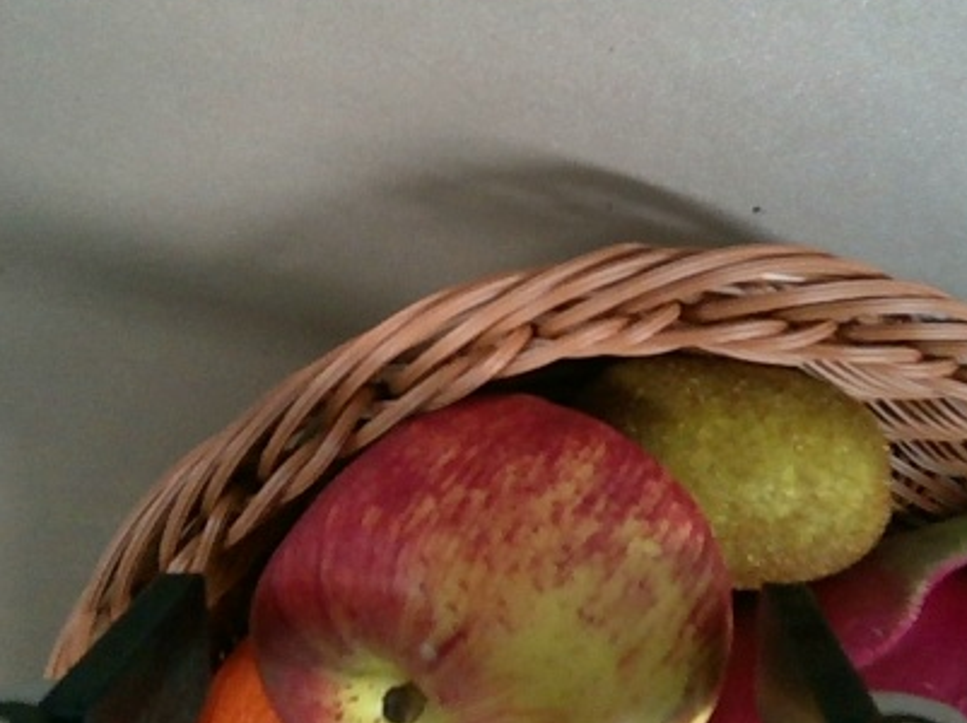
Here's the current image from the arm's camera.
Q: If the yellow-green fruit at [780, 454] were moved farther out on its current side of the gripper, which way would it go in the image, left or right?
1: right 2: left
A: 1
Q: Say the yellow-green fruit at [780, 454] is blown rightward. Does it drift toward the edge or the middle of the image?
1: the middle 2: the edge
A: 2
